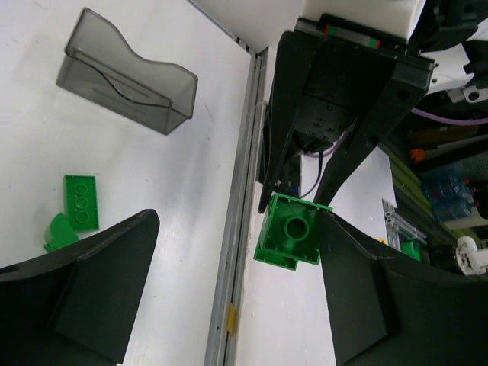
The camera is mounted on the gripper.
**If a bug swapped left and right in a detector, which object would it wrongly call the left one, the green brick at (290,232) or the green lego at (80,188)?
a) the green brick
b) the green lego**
a

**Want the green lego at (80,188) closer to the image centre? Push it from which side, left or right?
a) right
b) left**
b

